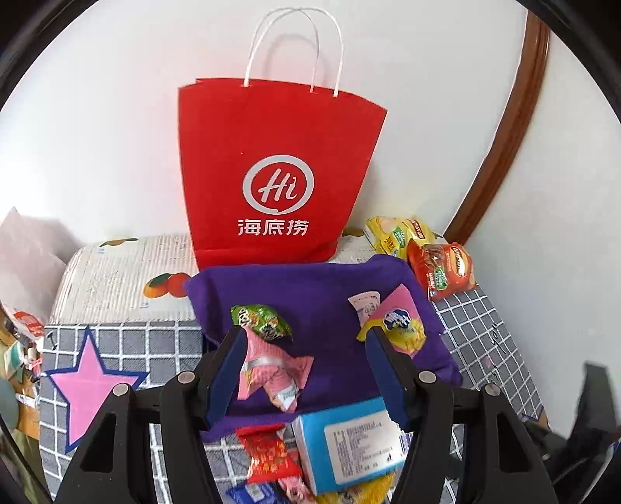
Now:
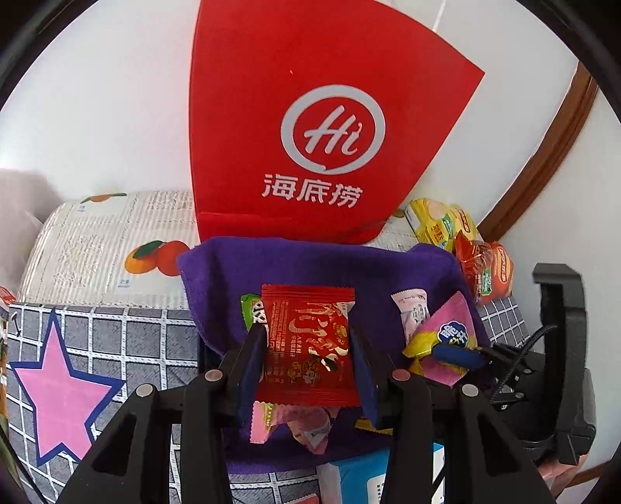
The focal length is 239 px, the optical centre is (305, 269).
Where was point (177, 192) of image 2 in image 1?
[178, 236]
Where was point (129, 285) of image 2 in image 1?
[148, 306]
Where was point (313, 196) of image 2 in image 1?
[274, 231]
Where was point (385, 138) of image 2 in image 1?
[315, 183]
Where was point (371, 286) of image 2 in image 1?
[330, 292]
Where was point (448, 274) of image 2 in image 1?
[399, 276]
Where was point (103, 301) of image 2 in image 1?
[129, 318]
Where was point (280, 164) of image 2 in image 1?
[247, 212]
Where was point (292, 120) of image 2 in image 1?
[248, 183]
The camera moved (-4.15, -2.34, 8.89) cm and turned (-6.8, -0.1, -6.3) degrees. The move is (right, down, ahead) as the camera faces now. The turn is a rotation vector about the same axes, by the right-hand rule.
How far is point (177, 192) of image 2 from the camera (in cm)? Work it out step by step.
Same point in image 1: (178, 236)
Lens distortion: too large to triangulate
Estimated depth ≈ 29.4 cm
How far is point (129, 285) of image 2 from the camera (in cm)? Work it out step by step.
Same point in image 1: (148, 306)
Lens distortion: too large to triangulate
Estimated depth ≈ 20.4 cm
